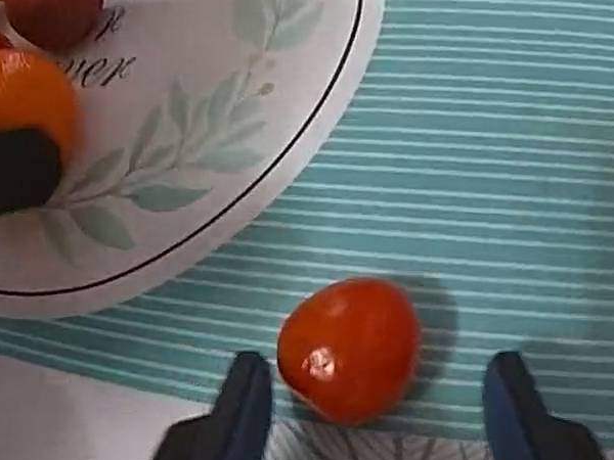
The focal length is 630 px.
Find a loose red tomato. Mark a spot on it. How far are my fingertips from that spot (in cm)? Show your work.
Where the fingertips would meet: pixel (382, 376), depth ≈ 12.9 cm
Loose red tomato: pixel (349, 348), depth ≈ 11.8 cm
Forward = object depth − fingertip depth = 11.8 − 12.9 = -1.1 cm
Right of the fingertips ≈ -0.6 cm
Down from the fingertips ≈ -0.9 cm
Distance = √(forward² + right² + down²) = √((-1.1)² + (-0.6)² + (-0.9)²) = 1.5 cm
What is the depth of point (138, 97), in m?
0.177
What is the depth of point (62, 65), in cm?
18.8
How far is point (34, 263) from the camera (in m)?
0.161
